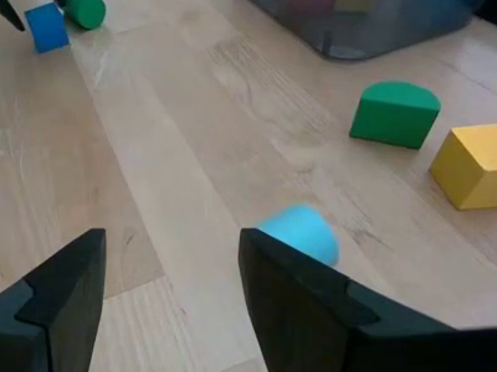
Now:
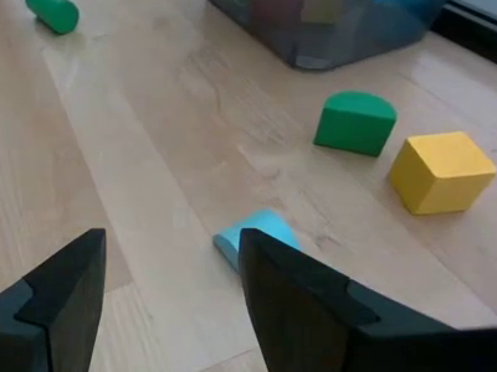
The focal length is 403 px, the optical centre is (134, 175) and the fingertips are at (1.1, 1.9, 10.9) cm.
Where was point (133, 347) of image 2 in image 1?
[166, 341]
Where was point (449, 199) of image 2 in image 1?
out of view
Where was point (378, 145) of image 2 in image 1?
[419, 137]
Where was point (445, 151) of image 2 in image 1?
[495, 143]
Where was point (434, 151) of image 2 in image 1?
[481, 143]
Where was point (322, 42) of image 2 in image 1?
[358, 31]
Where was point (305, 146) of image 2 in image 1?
[340, 139]
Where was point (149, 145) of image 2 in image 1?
[179, 139]
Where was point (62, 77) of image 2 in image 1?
[90, 72]
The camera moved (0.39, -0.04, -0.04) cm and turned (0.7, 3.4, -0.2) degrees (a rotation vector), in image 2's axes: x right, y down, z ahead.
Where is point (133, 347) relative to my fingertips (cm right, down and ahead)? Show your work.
Match in image 1: (166, 341)
Lens distortion: small
With the camera's turn undone = (166, 341) rotated by (-0.7, -3.4, 0.2) degrees = (142, 346)
Shift in x = 142 − 133 = 9 px, too small to triangulate
Estimated depth ≈ 18.2 cm
Right of the camera = (x − centre x) × depth ÷ focal length = (133 − 134) × 18.2 ÷ 403 = 0.0 cm
Down from the camera = (y − centre y) × depth ÷ focal length = (347 − 175) × 18.2 ÷ 403 = 7.8 cm
From the fingertips = (right, down, depth) − fingertips = (0.0, 7.8, 18.2) − (1.1, 1.9, 10.9) = (-1.1, 5.9, 7.3) cm
Between the fingers? no
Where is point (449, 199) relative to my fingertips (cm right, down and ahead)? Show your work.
Match in image 1: out of view, so can't triangulate
Estimated depth ≈ 20.2 cm
Right of the camera ≈ 16.0 cm
Down from the camera ≈ 1.2 cm
From the fingertips = (right, down, depth) − fingertips = (16.0, 1.2, 20.2) − (1.1, 1.9, 10.9) = (14.9, -0.7, 9.3) cm
Between the fingers? no
